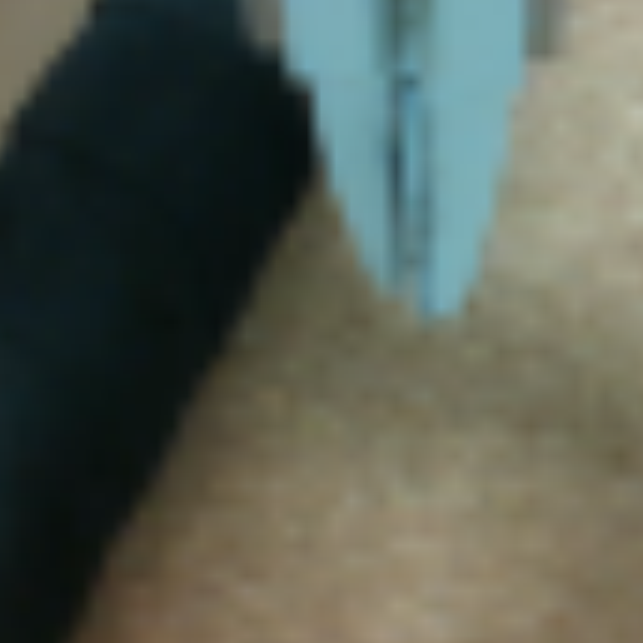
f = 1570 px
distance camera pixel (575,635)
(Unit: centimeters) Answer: 28.9 centimeters
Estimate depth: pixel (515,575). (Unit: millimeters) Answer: 299 millimeters
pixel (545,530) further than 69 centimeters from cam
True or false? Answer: false
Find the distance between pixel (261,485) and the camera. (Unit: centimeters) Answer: 32.3 centimeters
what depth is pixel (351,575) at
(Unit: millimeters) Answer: 307 millimeters
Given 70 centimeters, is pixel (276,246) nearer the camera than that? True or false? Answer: true
